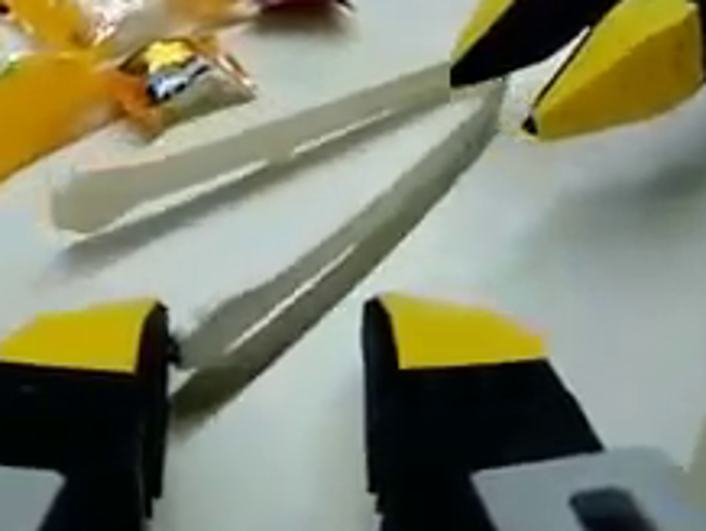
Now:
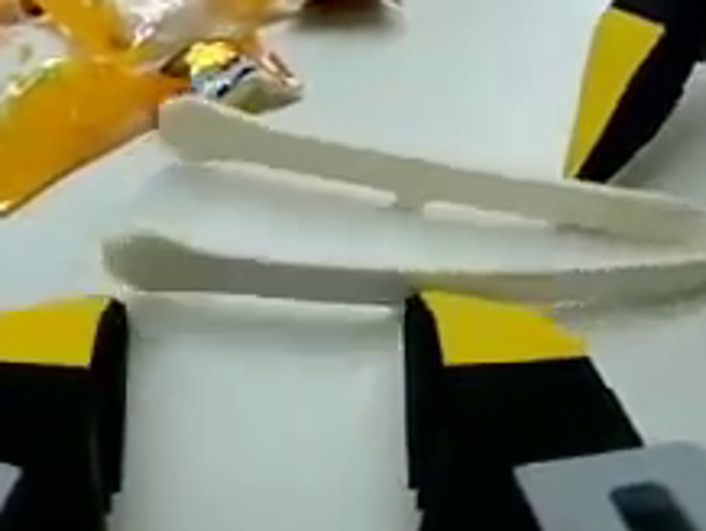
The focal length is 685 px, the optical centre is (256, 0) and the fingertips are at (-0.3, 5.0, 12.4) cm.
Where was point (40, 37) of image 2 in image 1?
[5, 34]
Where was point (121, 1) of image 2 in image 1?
[84, 1]
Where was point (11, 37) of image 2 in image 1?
out of view
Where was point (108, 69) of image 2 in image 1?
[70, 65]
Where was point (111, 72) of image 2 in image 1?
[73, 68]
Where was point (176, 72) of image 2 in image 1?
[134, 70]
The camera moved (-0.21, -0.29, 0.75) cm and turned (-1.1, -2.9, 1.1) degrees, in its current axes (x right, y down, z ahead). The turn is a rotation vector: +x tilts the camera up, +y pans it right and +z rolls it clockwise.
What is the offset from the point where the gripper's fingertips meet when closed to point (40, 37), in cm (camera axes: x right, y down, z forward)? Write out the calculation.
Same point in image 1: (5, 34)
Lens distortion: small
Corrected for the turn = (5, 34) rotated by (1.1, 2.9, -1.1) degrees = (44, 25)
Parallax in y = 25 - 37 = -12 px
Pixels from centre = 25 - 0 = 25 px
Depth = (focal length × move down - pixels from centre × move ahead) / parallax = (685 × (-0.29) - 25 × 0.75) / (-12) = (-198.65 - 18.75) / (-12) = -217.4 / (-12) = 18.1 cm
Right of the camera ≈ -6.0 cm
Down from the camera ≈ 1.0 cm
Offset = (right, down, depth) - fingertips = (-6.0, 1.0, 18.1) - (-0.3, 5.0, 12.4) = (-5.7, -4.0, 5.7) cm
Between the fingers? no
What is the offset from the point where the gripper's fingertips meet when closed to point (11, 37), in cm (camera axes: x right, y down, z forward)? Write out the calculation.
Same point in image 1: out of view, so can't triangulate
Depth by eye ≈ 17.6 cm
Right of the camera ≈ -6.6 cm
Down from the camera ≈ 1.0 cm
Offset = (right, down, depth) - fingertips = (-6.6, 1.0, 17.6) - (-0.3, 5.0, 12.4) = (-6.3, -4.0, 5.2) cm
Between the fingers? no
